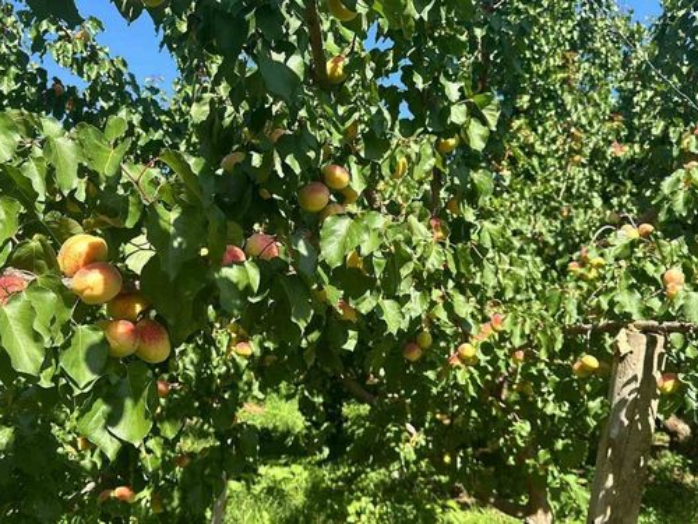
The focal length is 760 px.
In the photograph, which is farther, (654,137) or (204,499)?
(654,137)

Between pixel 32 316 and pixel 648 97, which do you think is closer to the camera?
pixel 32 316

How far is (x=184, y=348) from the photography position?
293cm

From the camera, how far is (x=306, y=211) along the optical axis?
151 cm

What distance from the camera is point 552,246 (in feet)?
15.7

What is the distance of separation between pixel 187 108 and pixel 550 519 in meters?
2.58

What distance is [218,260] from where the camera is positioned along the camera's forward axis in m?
1.05

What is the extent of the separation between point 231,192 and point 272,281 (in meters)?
0.26

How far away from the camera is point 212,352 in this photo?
10.7ft

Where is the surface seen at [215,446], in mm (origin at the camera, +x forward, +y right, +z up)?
(2542, -446, -617)

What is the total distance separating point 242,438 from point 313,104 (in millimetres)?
1397

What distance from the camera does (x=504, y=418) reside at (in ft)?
10.3

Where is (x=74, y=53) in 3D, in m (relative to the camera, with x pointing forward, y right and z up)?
(3.65, -1.33, 1.01)

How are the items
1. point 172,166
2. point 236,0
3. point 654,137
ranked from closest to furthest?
1. point 172,166
2. point 236,0
3. point 654,137

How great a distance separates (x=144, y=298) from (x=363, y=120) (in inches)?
28.7

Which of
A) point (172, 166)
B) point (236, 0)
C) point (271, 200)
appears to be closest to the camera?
point (172, 166)

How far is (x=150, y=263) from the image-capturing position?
1.02m

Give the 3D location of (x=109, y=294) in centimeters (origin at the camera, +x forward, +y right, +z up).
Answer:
(105, -33, -4)

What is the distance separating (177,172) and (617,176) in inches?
185

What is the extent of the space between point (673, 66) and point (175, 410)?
2.81 m

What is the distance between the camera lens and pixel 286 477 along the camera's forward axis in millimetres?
4887

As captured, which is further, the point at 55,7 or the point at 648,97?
the point at 648,97

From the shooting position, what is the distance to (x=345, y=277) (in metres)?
1.41
